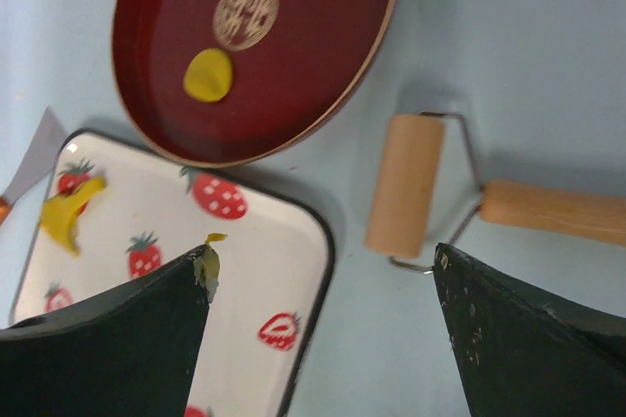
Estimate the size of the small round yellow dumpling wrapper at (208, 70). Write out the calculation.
Actual size ≈ 5.3 cm
Endpoints: (208, 49), (208, 102)
Apparent size = 102 - 49 = 53 px
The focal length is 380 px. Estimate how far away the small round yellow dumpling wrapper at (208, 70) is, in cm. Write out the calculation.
Distance from the camera = focal length × actual size / apparent size = 380 × 5.3 / 53 = 38.0 cm
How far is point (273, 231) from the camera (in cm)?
32.0
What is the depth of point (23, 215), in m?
0.463
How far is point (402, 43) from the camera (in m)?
0.291
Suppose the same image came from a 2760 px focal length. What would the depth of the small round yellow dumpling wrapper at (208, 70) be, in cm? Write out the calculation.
Distance from the camera = focal length × actual size / apparent size = 2760 × 5.3 / 53 = 276.0 cm
